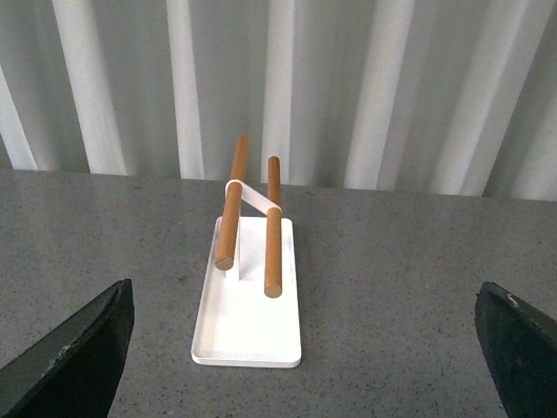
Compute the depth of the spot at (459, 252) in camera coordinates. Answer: approx. 589 mm
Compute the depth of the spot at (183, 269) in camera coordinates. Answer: approx. 521 mm
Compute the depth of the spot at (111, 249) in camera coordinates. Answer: approx. 546 mm
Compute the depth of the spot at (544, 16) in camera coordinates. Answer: approx. 571 mm
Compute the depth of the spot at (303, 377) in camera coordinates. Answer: approx. 399 mm
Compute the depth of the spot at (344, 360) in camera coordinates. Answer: approx. 419 mm
